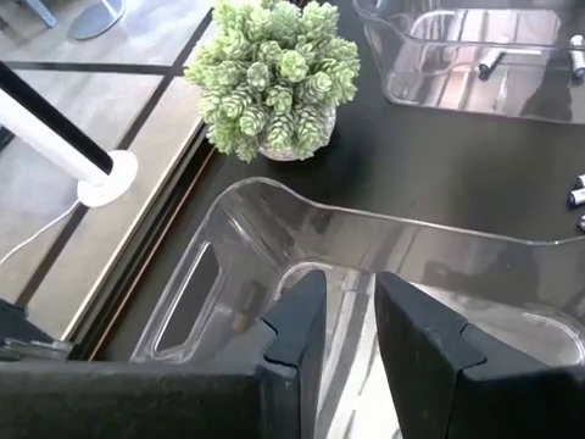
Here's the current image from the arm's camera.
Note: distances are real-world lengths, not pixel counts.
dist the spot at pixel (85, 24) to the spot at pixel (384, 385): 3.304 m.
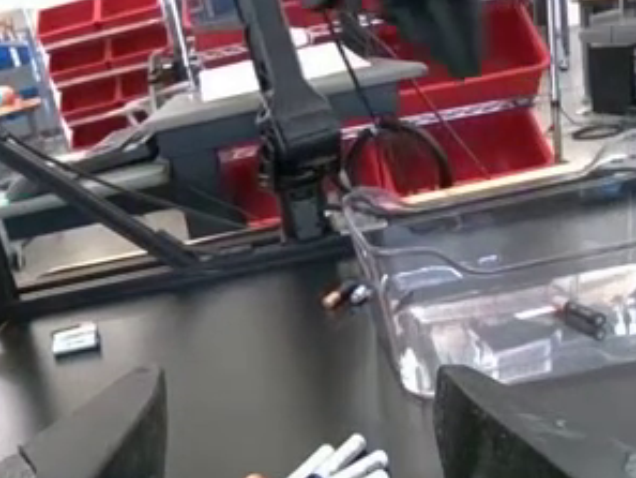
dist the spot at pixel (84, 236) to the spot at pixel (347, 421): 0.654 m.
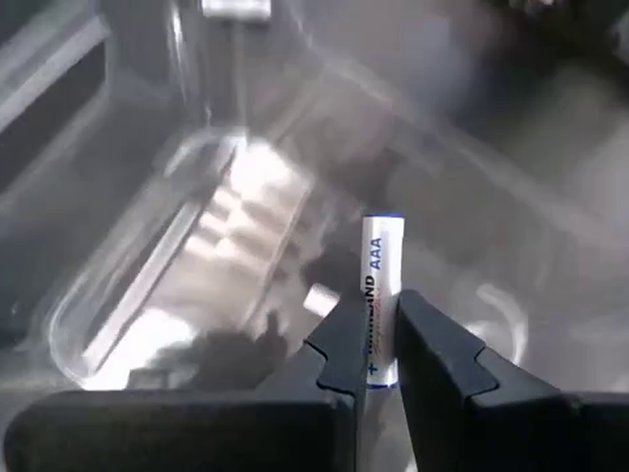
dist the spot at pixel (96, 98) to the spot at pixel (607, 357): 0.350 m.
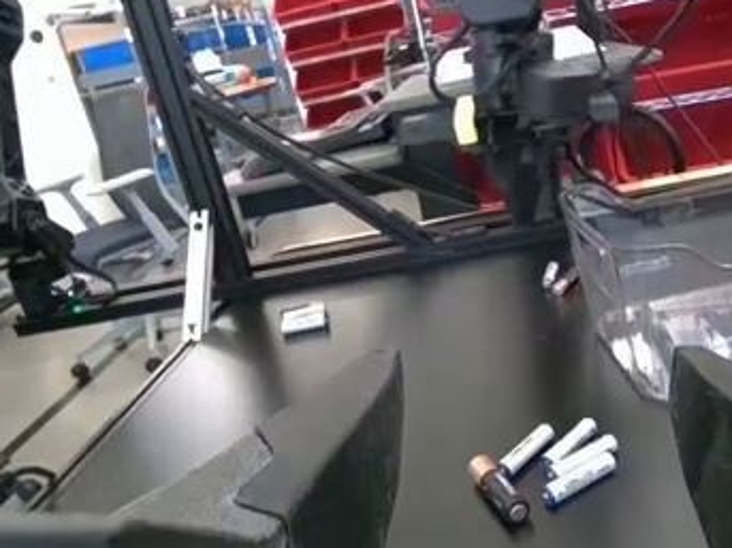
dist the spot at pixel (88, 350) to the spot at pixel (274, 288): 0.189 m.
